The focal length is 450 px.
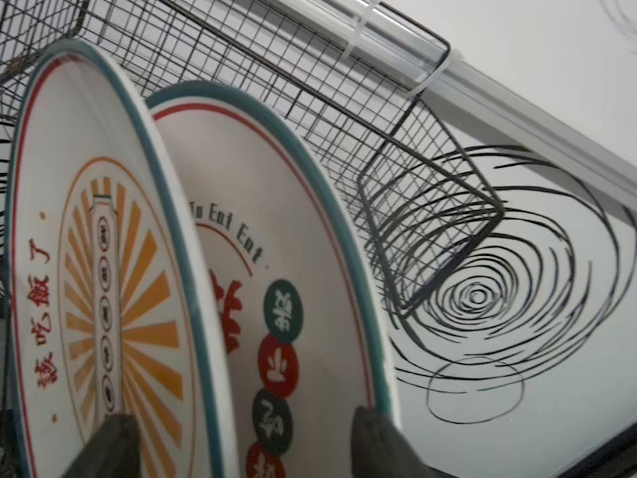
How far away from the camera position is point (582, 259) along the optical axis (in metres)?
0.533

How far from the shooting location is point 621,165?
0.441 metres

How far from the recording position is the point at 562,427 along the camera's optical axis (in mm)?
685

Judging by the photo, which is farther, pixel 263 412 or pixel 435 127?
pixel 435 127

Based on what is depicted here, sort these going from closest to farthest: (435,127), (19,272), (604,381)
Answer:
(19,272)
(435,127)
(604,381)

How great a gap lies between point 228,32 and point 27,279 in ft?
0.796

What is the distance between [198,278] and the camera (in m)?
0.082

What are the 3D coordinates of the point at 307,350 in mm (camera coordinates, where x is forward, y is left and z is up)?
(117, 4, -25)

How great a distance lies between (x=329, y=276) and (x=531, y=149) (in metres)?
0.359

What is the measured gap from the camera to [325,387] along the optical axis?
113 mm

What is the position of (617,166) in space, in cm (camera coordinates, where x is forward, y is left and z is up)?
(43.8, -25.5, 6.3)

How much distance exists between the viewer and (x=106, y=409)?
0.471 feet

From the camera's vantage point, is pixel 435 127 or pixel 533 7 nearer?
pixel 533 7

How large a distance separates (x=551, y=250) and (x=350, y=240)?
0.477 m

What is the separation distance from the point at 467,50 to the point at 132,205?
0.345m

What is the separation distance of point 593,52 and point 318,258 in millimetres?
396

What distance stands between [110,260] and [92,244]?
1.2 cm

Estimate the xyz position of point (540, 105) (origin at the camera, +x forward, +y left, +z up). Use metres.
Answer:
(0.419, -0.189, 0.111)

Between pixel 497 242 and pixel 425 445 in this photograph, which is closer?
pixel 497 242

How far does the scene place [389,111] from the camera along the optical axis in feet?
1.256

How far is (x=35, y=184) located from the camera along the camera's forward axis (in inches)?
5.92

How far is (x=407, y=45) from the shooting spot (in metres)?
0.347

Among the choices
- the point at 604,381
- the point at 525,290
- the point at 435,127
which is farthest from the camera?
the point at 604,381
